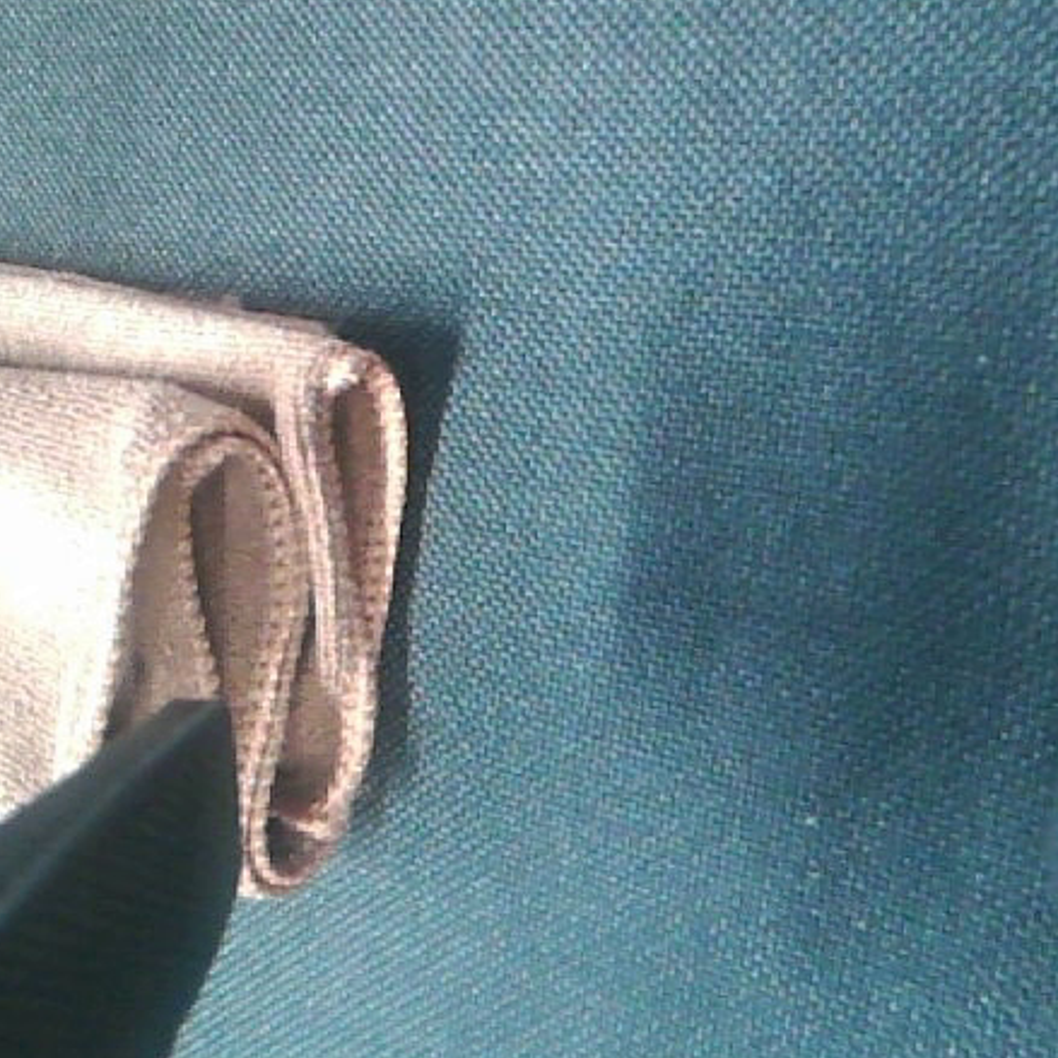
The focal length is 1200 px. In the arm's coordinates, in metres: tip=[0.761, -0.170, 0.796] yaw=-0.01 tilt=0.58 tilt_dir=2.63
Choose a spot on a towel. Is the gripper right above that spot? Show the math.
Towel: at (136, 495)
Where the gripper would land: (769, 694)
Offset right in the image ≈ -0.069 m
Offset up in the image ≈ 0.024 m
Image right, in the arm's axes = (cos(yaw), sin(yaw)) = (cos(-0.01), sin(-0.01)) = (1.000, -0.010)
Image up, in the arm's axes = (-sin(yaw), cos(yaw)) = (0.010, 1.000)
Move = offset right × image right + offset up × image up = -0.069 × (1.000, -0.010) + 0.024 × (0.010, 1.000) = (-0.069, 0.025) m
Goal = tip + move = (0.761, -0.170) + (-0.069, 0.025) = (0.692, -0.145) m
Distance to move = √((-0.069)² + 0.025²) = 0.073 m
Lined up (within 0.02 m)? 0.073 ≥ 0.02, so no
